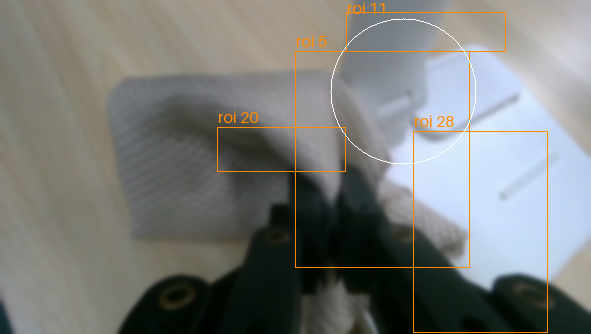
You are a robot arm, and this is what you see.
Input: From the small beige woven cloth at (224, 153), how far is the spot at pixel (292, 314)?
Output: 5.4 centimetres
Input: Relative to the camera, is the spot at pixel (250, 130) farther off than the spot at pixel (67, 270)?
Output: No
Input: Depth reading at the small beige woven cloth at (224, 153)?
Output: 9.0 centimetres
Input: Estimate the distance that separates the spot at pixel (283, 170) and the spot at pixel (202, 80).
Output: 3.5 centimetres
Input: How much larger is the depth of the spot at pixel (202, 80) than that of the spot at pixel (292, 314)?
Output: 3.4 centimetres
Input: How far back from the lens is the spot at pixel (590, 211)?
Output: 15.3 centimetres
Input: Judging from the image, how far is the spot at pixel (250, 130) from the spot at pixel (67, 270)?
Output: 8.6 centimetres
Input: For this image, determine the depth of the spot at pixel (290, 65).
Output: 17.4 centimetres
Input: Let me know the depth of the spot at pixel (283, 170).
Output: 9.5 centimetres
